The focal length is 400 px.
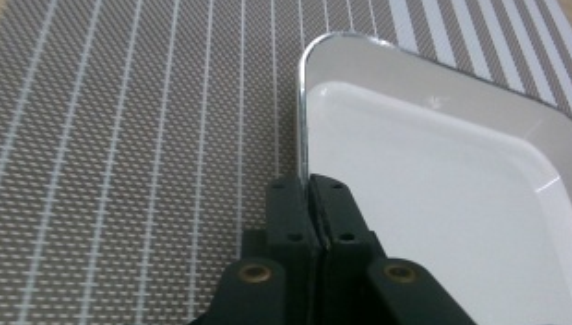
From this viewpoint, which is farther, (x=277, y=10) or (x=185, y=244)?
(x=277, y=10)

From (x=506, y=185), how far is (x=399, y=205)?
0.214 feet

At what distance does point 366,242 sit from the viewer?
7.5cm

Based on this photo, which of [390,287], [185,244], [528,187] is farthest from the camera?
[528,187]

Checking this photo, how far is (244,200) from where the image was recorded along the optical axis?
12.2cm

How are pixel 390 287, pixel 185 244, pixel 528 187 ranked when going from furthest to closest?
pixel 528 187
pixel 185 244
pixel 390 287

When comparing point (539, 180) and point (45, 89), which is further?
point (539, 180)

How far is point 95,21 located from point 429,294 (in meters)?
0.128

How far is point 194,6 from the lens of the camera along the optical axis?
0.498 ft

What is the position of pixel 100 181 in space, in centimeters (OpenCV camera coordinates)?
(-5.1, 0.5, 10.8)

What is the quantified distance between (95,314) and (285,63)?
4.27 inches

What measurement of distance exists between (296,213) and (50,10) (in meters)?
0.106

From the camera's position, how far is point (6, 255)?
91mm

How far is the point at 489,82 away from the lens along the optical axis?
176 mm

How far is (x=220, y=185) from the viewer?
0.399 ft

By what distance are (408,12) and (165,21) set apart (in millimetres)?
126

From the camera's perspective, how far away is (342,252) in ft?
0.244

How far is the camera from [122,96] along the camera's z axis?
0.122 metres

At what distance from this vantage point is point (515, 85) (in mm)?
217

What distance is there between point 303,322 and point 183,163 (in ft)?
0.208

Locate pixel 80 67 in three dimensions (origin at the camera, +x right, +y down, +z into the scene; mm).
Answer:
(-63, -29, 121)

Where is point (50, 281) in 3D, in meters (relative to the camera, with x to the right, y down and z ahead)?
(-0.057, 0.029, 0.092)

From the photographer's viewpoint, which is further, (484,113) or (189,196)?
(484,113)
